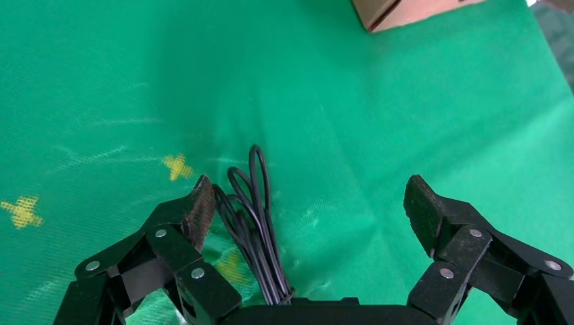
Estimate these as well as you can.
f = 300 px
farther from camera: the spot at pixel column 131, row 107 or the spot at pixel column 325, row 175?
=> the spot at pixel column 325, row 175
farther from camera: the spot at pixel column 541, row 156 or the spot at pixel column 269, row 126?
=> the spot at pixel column 541, row 156
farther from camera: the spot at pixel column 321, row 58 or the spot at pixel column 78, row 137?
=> the spot at pixel column 321, row 58
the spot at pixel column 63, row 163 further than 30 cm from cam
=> no
